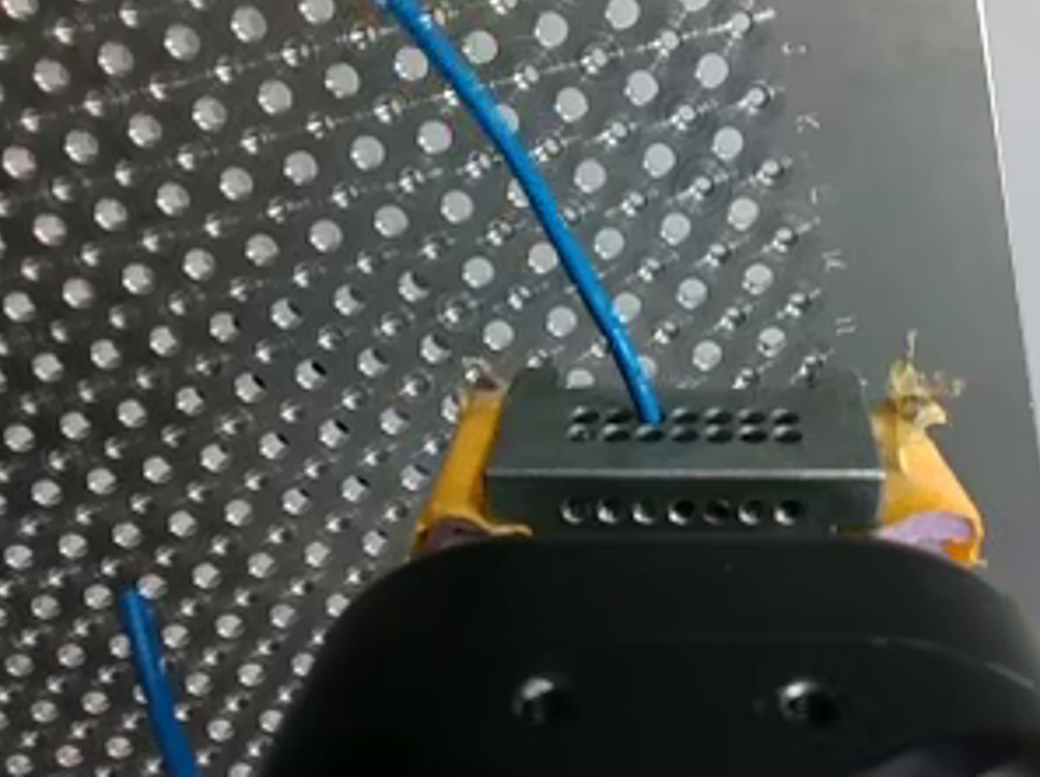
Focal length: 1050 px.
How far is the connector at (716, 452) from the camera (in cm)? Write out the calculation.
Physical span ≈ 4.3 cm
Opposite edges: (495, 450), (880, 455)
Span in pixels = √((880 - 495)² + (455 - 450)²) = 385 px
Distance = focal length × physical span / span in pixels = 1050 × 4.3 / 385 = 11.7 cm
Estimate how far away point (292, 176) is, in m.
0.304
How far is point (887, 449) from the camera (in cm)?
12.3
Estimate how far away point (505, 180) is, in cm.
30.1
